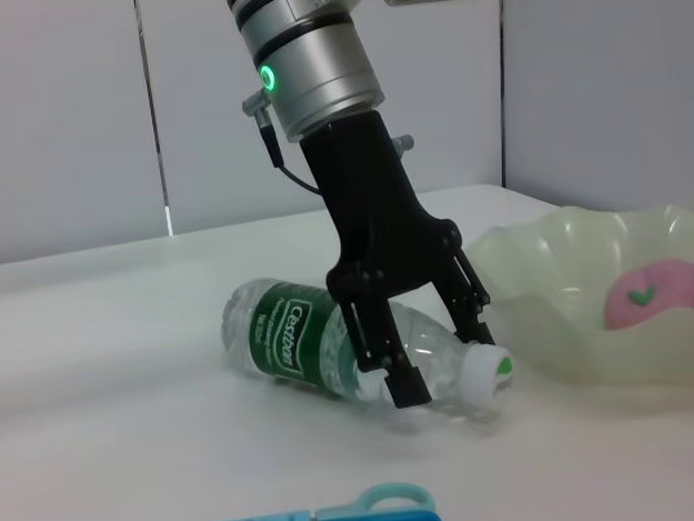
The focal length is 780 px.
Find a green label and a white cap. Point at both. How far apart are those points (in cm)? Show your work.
Green label: at (290, 315), depth ≈ 46.0 cm
White cap: at (485, 377), depth ≈ 40.1 cm
Offset across the image ≈ 10.3 cm
Depth offset = 46.0 − 40.1 = 5.9 cm
Distance = √(offset across the image² + depth offset²) = √(10.3² + 5.9²) = 11.9 cm
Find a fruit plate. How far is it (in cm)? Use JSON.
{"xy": [548, 270], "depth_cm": 56.2}
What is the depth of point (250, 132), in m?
0.861
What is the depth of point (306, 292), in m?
0.476
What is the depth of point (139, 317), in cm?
62.7
